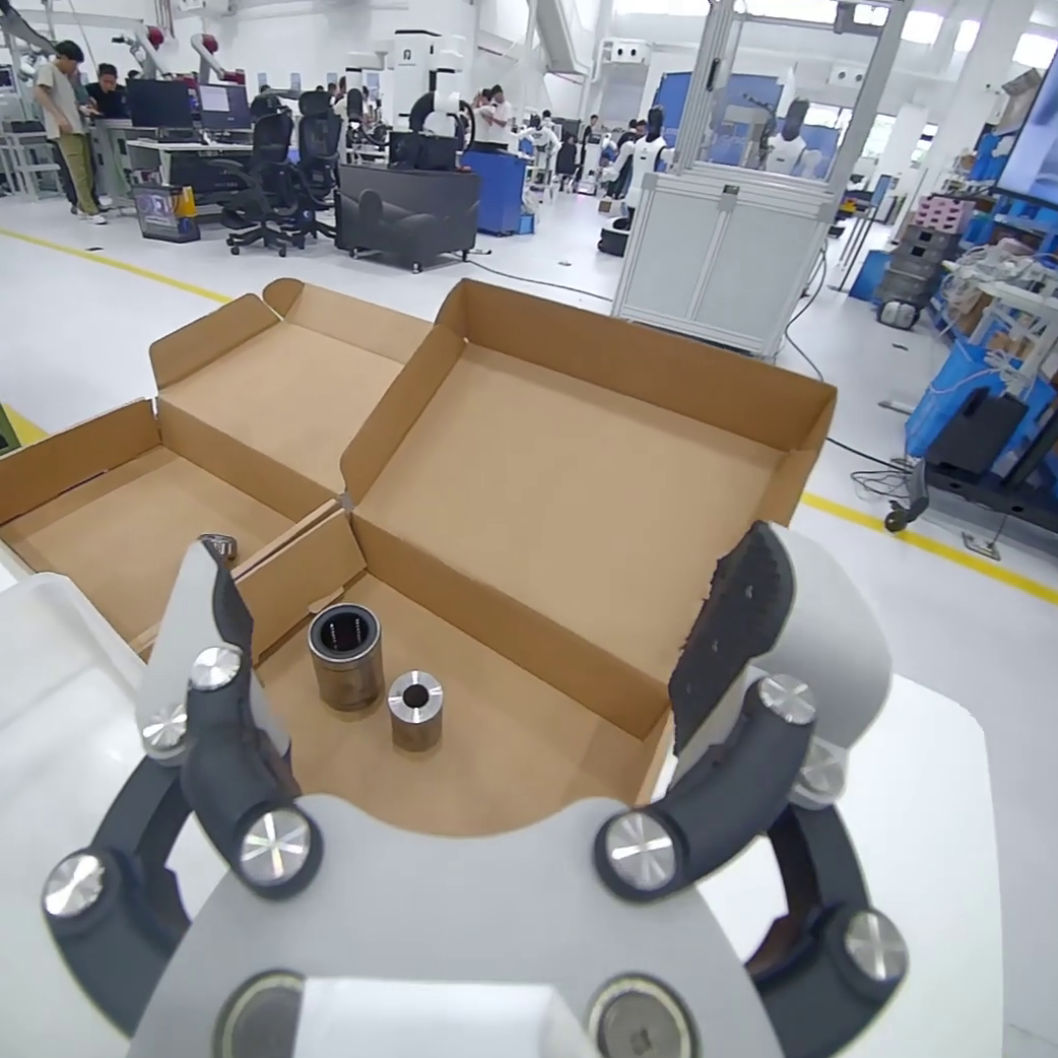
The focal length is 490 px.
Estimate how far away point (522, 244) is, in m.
4.713
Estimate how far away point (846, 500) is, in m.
1.727
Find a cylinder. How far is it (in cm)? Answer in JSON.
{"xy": [342, 654], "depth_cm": 33.7}
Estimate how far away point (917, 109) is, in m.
3.008
